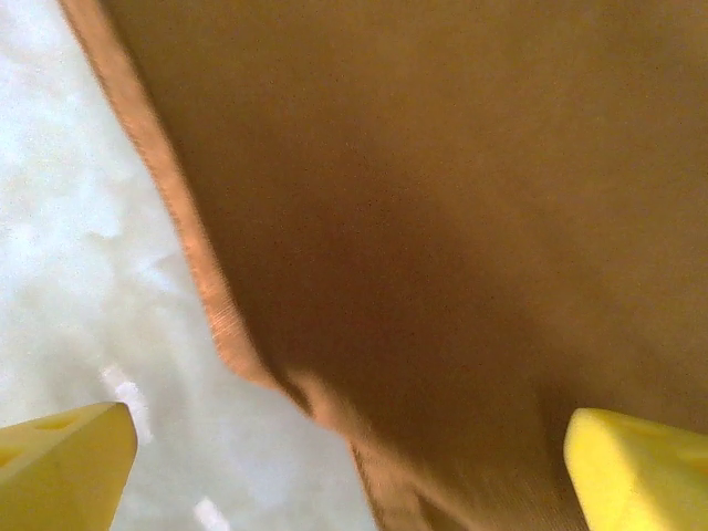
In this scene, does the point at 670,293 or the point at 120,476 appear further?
the point at 670,293

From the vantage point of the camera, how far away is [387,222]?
0.417ft

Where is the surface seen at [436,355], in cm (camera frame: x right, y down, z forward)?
(2.5, 2.4, 12.3)

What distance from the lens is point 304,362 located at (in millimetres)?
118

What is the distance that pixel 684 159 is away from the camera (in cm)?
13.2

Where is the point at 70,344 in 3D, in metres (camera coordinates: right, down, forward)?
(-0.079, 0.022, 0.124)

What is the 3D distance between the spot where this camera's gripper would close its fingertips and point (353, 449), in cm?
3.8

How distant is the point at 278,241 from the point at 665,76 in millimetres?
129

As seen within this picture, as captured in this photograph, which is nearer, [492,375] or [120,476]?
[120,476]

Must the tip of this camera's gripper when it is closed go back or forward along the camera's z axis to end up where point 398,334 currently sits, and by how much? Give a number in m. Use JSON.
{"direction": "forward", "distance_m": 0.029}

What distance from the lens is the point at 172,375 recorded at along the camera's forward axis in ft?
0.412

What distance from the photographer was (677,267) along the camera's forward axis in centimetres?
13.0

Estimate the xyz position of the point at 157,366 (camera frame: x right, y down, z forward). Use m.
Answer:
(-0.055, 0.028, 0.125)

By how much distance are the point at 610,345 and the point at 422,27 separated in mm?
109

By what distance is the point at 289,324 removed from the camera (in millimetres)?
121

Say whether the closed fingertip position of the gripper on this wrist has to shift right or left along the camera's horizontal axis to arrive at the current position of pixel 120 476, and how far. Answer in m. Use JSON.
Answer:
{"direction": "left", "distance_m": 0.048}

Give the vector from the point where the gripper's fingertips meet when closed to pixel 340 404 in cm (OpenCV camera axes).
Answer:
(-0.3, 0.1, 2.0)

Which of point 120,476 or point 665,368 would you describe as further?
point 665,368

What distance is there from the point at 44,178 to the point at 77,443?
0.083 metres

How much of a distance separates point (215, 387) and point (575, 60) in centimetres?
14.6

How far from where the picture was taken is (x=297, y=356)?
11.8 cm

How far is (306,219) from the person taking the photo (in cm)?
12.5

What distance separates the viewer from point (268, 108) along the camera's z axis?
0.126m

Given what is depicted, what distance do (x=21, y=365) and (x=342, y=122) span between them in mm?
116

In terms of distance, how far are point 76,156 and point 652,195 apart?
171mm
